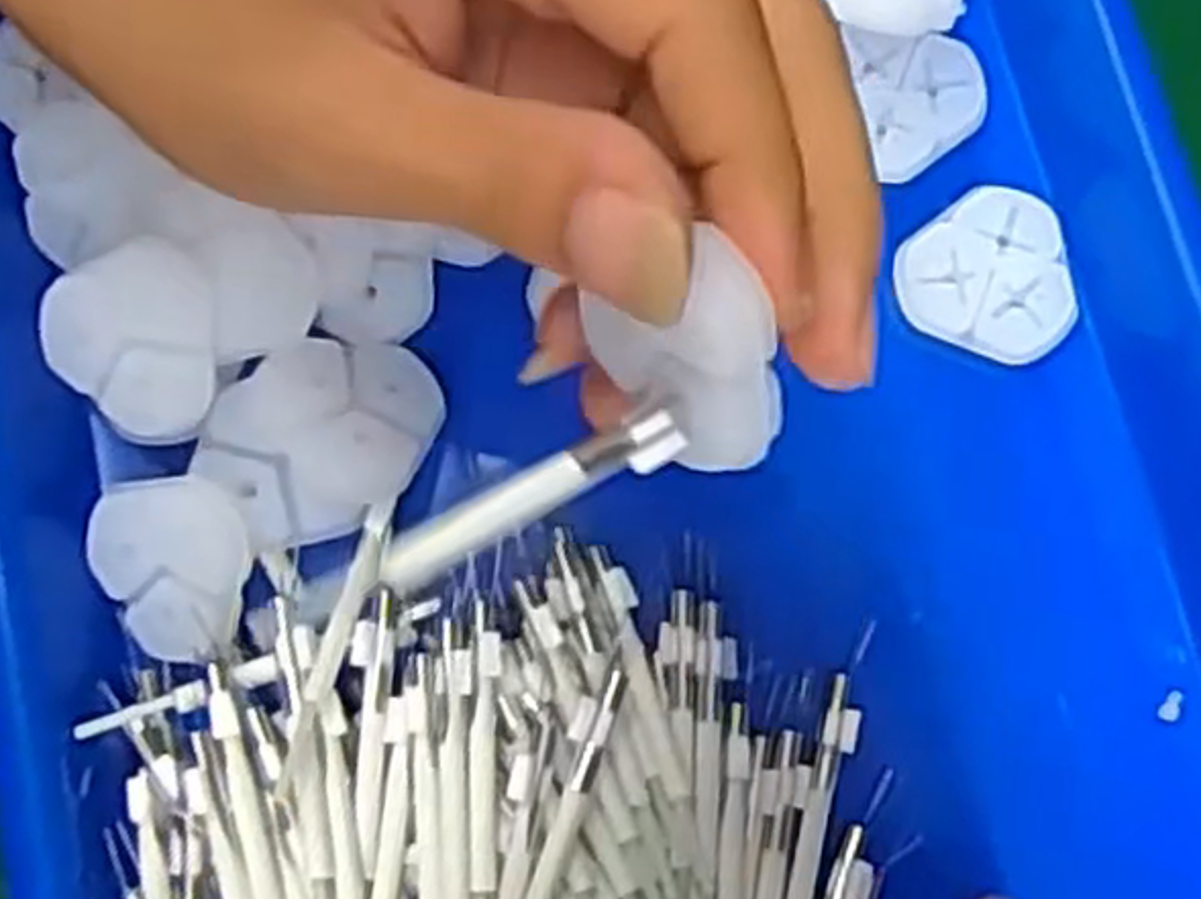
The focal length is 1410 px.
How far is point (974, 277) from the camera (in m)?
0.297
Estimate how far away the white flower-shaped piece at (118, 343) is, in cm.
27.3
